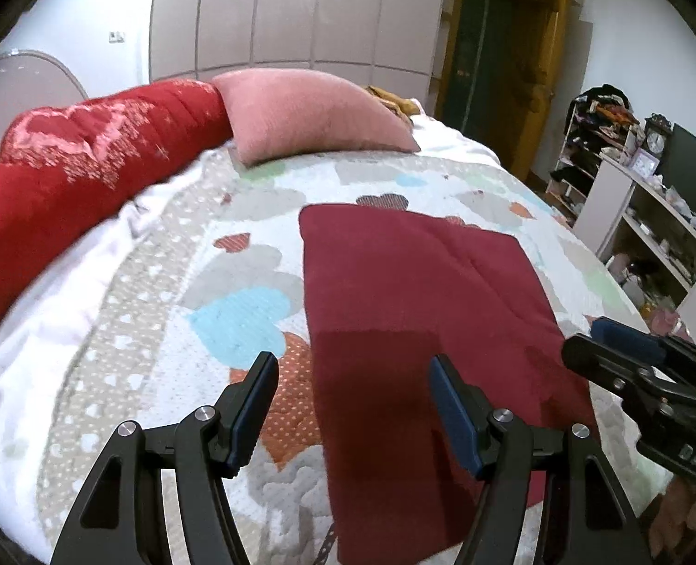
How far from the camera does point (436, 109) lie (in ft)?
7.666

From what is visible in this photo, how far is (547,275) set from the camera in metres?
0.309

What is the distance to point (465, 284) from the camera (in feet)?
0.607

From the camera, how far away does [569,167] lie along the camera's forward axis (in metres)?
1.572

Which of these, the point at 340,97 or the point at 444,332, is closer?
the point at 444,332

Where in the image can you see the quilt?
[138, 312]

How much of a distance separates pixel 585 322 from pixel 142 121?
0.753 metres

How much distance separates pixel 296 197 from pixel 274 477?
0.350 meters

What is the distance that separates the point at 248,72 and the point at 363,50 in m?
1.512

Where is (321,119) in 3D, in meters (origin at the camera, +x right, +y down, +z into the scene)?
(-0.050, -0.301, 0.464)

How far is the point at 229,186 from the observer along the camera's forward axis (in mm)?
394

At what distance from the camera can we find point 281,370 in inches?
7.69

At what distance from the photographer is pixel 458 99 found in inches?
97.17

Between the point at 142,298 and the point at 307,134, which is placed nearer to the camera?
the point at 142,298

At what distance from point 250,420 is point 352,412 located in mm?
61

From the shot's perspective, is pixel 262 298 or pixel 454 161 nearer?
pixel 262 298

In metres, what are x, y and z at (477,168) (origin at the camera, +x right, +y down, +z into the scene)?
(0.309, -0.274, 0.591)

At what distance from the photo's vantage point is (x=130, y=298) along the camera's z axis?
22.1cm
